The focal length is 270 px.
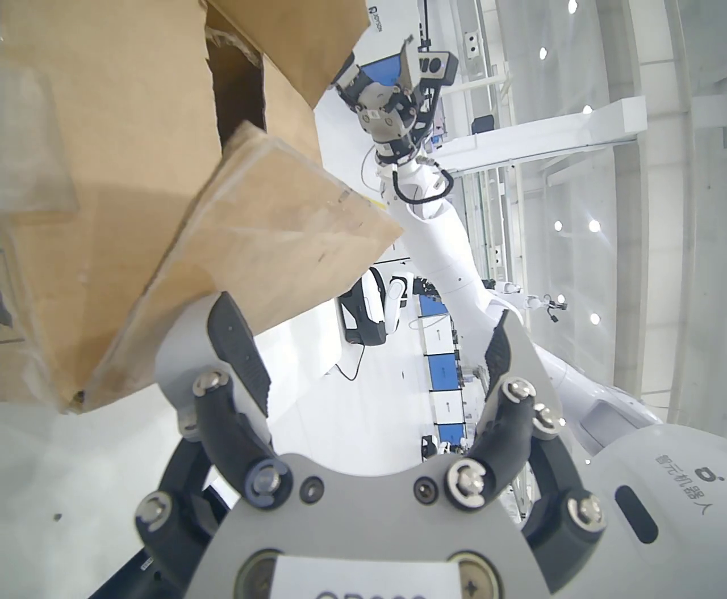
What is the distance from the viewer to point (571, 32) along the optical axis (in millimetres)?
4023

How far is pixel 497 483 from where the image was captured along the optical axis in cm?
6.0

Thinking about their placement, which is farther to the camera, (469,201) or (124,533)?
(469,201)

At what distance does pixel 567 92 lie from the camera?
447.4 centimetres

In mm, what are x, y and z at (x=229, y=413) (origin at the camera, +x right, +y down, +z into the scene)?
(-38, 31, 72)

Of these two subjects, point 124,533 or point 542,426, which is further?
point 124,533

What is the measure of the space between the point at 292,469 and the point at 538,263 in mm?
6922

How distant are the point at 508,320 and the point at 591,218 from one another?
628.2cm

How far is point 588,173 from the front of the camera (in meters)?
4.66

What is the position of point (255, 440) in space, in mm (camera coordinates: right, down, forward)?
(-30, 37, 71)

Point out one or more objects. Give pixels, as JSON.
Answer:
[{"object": "cardboard box", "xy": [85, 227]}]

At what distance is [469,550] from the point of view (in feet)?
0.17

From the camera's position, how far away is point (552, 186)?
215.45 inches

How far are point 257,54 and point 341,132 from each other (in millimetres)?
3383

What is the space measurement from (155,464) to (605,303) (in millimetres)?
6254

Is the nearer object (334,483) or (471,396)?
(334,483)

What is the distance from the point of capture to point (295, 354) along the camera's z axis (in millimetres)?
561

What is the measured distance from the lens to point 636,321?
13.462ft
